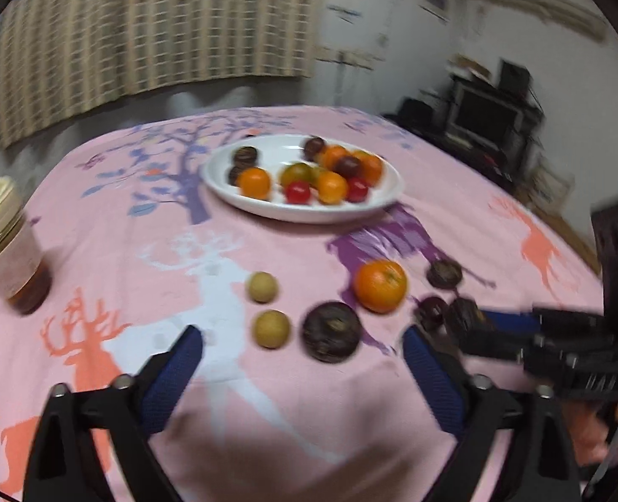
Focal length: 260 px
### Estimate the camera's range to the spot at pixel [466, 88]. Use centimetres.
The camera sees the spot at pixel [466, 88] at a depth of 113.4 cm.

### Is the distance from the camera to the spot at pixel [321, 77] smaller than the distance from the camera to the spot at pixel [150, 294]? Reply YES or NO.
NO

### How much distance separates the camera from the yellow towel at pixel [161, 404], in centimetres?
This image doesn't seem to have a yellow towel in it.

